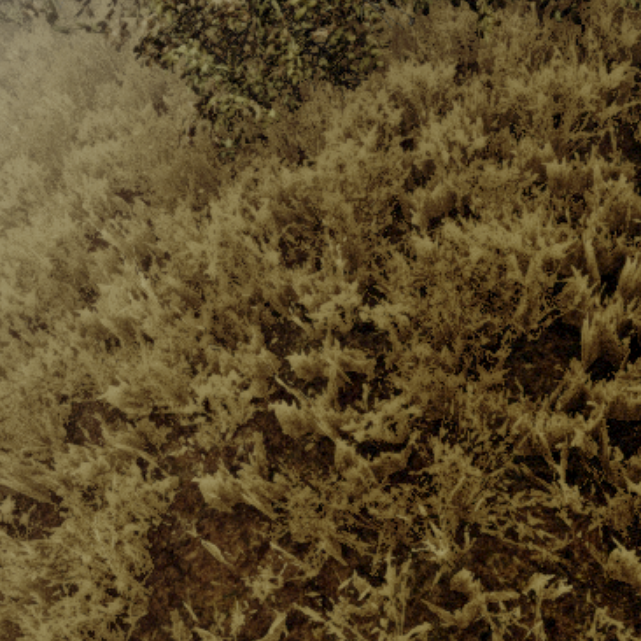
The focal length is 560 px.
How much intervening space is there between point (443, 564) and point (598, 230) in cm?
214

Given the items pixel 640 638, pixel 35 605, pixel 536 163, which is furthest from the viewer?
pixel 536 163

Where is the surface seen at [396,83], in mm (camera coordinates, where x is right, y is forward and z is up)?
(550, 4406, 1746)

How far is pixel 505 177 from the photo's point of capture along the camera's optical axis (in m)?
3.54

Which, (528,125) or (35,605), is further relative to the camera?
(528,125)

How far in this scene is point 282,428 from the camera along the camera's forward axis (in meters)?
3.19

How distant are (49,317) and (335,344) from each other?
233 cm

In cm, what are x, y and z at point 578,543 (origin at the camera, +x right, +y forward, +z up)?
(117, 256, -103)

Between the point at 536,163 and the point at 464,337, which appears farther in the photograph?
the point at 536,163

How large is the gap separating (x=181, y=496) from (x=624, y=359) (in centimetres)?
248

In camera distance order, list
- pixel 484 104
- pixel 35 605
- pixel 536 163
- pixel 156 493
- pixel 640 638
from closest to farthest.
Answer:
pixel 640 638 → pixel 35 605 → pixel 156 493 → pixel 536 163 → pixel 484 104

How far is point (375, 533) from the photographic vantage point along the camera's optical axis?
2820mm

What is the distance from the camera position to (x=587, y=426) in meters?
2.61

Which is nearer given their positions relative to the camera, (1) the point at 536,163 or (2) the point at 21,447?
(2) the point at 21,447

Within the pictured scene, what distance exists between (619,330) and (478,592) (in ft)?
5.14

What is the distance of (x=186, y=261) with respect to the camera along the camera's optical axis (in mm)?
3872

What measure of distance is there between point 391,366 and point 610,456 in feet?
3.95

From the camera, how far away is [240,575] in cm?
286

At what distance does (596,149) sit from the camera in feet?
12.3

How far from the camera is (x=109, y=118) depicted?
570 centimetres

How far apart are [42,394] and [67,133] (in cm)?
353

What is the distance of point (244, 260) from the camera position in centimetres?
394

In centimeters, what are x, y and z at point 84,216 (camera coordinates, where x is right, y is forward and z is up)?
(-220, 516, 95)
